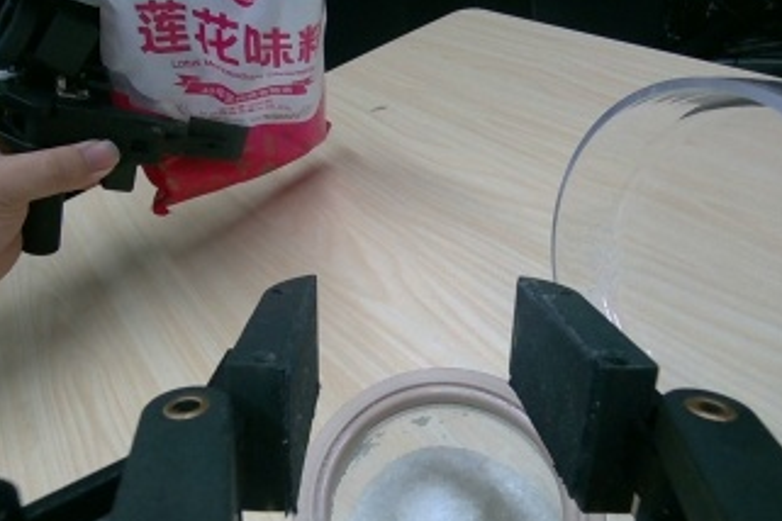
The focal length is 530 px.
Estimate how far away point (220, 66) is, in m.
0.293
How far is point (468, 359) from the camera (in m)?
0.274
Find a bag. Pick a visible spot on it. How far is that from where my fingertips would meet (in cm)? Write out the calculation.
Where the fingertips would meet: at (413, 315), depth ≈ 11.2 cm
Bag: at (210, 54), depth ≈ 28.5 cm
Ahead = object depth - fingertip depth = 28.5 - 11.2 = 17.3 cm
Right of the fingertips ≈ -9.6 cm
Down from the fingertips ≈ -13.1 cm
Total distance = sqrt(ahead^2 + right^2 + down^2) = sqrt(17.3^2 + (-9.6)^2 + (-13.1)^2) = 23.7 cm
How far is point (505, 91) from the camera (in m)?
0.461
